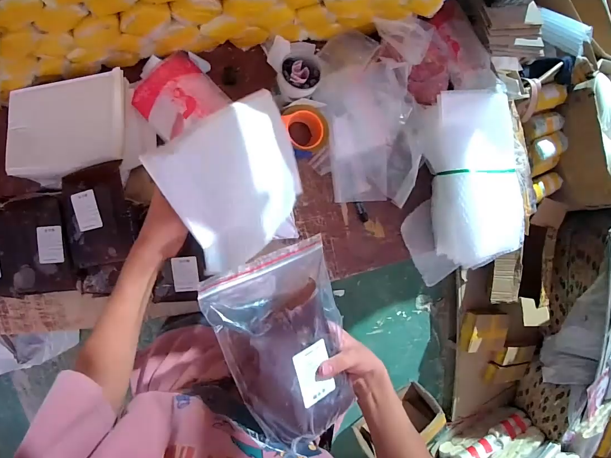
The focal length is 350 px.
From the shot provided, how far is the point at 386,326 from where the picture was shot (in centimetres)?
157.1

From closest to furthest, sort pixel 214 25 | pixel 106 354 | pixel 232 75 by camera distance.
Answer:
pixel 106 354 → pixel 214 25 → pixel 232 75

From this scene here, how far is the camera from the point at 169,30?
522 millimetres

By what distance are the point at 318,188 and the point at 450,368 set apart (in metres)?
1.48

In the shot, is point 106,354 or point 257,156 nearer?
point 106,354

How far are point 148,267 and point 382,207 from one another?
55.0 cm

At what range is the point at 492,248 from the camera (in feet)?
2.36

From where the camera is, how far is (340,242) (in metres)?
0.76

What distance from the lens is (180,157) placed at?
0.37 meters

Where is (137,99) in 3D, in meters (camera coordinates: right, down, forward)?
(-0.340, -0.269, 0.613)

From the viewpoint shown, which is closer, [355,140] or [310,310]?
[310,310]

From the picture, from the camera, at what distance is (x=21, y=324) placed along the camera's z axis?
1.922 feet

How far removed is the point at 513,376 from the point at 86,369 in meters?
2.00

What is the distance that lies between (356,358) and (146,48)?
653 mm

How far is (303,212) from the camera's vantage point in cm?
73.5

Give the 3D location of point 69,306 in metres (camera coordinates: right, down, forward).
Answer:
(-0.515, 0.189, 0.625)

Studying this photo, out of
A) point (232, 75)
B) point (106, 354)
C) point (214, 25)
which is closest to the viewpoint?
point (106, 354)

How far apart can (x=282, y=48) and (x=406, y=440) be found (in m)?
0.75

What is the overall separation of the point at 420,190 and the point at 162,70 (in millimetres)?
637

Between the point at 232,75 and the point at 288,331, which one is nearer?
the point at 288,331

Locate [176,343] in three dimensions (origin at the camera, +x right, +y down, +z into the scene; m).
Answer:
(-0.206, 0.196, 0.521)

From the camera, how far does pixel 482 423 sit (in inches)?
61.56

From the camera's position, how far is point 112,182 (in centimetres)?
51.5
